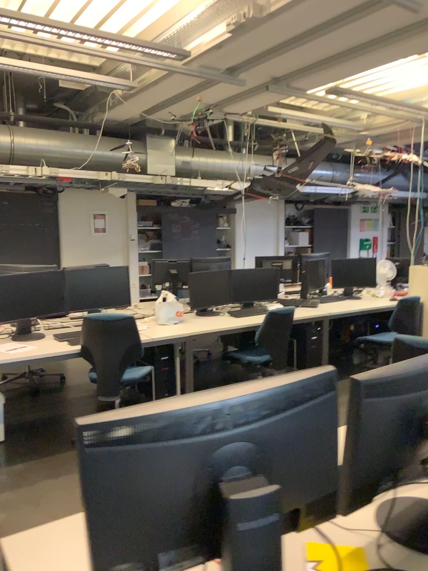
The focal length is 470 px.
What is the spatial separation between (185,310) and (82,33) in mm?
2371

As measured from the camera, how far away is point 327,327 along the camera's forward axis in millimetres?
4746

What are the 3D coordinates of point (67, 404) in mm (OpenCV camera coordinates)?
(-1290, 1044, 4137)

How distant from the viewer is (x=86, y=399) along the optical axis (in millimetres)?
4148

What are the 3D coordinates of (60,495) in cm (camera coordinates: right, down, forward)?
(-89, 121, 273)

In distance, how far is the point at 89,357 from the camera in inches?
126

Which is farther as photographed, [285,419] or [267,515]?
[285,419]

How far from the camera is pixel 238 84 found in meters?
4.18

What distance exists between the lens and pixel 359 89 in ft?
14.1

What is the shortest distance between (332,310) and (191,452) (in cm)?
409

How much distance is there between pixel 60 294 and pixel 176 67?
6.63ft

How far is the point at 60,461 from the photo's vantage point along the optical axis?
10.3 feet

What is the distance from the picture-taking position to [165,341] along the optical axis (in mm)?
3750

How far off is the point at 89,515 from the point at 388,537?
2.67 feet

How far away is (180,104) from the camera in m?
4.91

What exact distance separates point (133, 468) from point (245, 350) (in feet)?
11.3

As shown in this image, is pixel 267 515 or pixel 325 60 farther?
pixel 325 60

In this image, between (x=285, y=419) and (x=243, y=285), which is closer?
(x=285, y=419)

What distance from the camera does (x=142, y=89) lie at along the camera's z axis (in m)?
4.36

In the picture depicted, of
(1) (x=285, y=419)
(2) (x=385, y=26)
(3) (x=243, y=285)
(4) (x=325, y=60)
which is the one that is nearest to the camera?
(1) (x=285, y=419)

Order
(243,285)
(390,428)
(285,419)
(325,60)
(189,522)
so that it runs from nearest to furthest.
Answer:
(189,522) → (285,419) → (390,428) → (325,60) → (243,285)

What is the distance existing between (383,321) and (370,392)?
405 cm

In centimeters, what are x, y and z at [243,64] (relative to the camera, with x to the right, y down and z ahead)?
(22, -171, 371)
